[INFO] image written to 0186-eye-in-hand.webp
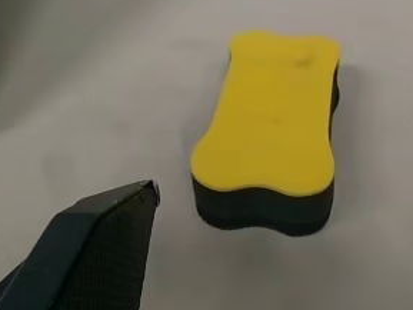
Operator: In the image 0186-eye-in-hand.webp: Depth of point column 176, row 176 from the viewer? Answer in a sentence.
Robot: The camera depth at point column 176, row 176 is 160 millimetres.
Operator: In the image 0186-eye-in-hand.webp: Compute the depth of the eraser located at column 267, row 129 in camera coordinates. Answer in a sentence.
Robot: From where the picture was taken, the eraser located at column 267, row 129 is about 147 millimetres away.
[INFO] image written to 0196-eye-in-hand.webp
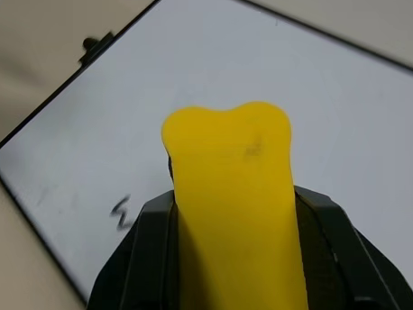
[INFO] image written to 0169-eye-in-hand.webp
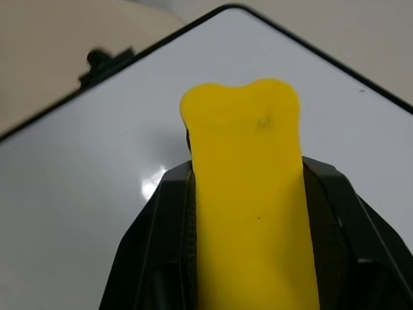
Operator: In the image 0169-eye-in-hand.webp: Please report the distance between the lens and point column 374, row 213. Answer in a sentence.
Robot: Seen from the camera, point column 374, row 213 lies at a depth of 71 millimetres.
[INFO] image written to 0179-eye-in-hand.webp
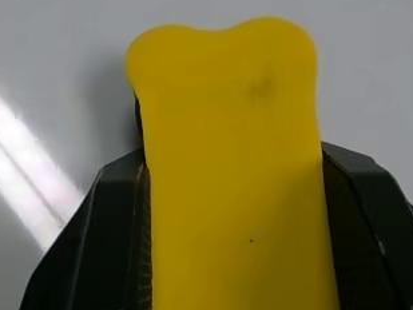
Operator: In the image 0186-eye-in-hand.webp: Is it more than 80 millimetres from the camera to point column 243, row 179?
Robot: Yes.
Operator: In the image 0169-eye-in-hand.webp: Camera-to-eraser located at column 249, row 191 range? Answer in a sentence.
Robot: The range from the camera to the eraser located at column 249, row 191 is 90 millimetres.
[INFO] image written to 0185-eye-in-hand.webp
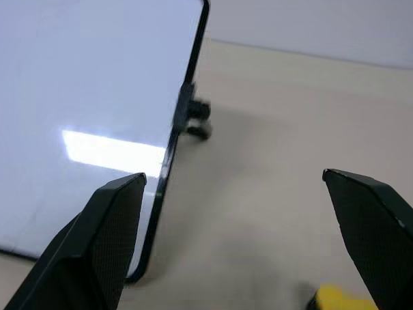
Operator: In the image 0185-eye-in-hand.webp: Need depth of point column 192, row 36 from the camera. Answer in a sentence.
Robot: From the lens, point column 192, row 36 is about 191 millimetres away.
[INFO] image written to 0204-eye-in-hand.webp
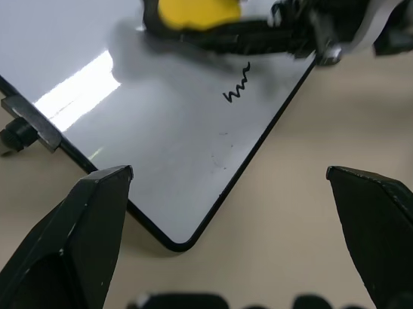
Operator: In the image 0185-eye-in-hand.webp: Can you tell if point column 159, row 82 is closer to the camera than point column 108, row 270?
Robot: No.
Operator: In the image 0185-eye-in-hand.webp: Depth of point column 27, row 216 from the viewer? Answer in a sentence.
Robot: From the lens, point column 27, row 216 is about 162 millimetres away.
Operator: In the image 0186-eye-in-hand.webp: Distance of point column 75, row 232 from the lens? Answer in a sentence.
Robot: The range from the camera to point column 75, row 232 is 76 millimetres.
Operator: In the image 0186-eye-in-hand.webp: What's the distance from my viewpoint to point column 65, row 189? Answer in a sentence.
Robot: The estimated depth of point column 65, row 189 from the camera is 160 millimetres.
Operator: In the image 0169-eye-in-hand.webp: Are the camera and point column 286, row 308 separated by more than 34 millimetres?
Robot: Yes.
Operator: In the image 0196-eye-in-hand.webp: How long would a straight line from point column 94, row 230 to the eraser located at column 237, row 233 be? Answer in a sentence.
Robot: As the crow flies, point column 94, row 230 to the eraser located at column 237, row 233 is 111 millimetres.
